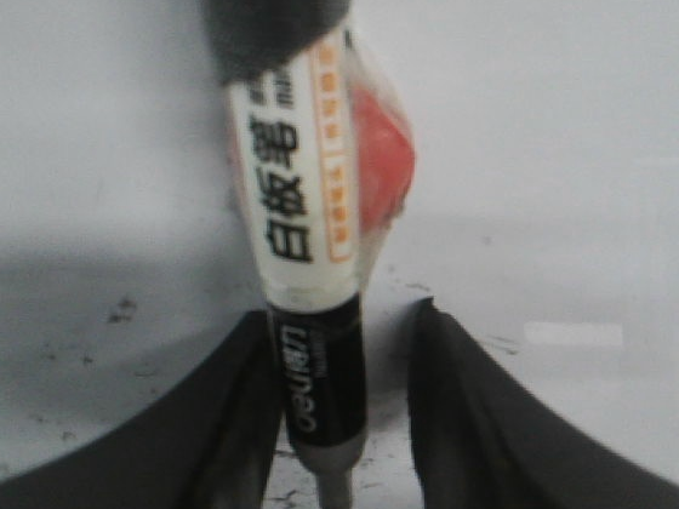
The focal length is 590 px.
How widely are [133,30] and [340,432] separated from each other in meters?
0.07

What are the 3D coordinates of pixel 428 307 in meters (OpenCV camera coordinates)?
(0.017, 0.010, 0.117)

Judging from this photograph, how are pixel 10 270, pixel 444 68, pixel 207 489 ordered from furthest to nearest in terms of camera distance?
1. pixel 10 270
2. pixel 444 68
3. pixel 207 489

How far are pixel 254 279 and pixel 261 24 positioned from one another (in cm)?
5.8

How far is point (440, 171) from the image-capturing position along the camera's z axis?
0.10 metres

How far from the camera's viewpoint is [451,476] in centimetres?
9.0

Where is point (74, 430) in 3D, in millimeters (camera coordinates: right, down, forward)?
(-60, 40, 140)

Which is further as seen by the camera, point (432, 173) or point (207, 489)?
point (432, 173)

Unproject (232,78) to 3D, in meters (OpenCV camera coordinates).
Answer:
(-0.014, -0.023, 0.075)

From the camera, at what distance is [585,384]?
5.15 inches

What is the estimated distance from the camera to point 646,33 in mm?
90

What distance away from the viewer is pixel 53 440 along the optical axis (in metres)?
0.14

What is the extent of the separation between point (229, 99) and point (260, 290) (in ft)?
0.16

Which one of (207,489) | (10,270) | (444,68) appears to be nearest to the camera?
(207,489)

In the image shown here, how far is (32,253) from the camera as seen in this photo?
0.11m

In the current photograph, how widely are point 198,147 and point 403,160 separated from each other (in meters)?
0.04

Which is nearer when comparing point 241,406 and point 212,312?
point 241,406

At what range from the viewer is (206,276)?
117 millimetres

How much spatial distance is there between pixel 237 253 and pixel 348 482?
4.7 centimetres

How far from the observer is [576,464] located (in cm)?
7.0

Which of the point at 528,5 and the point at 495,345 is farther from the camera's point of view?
the point at 495,345

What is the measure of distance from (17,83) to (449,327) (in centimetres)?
8.3

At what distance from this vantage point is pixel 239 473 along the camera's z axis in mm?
87
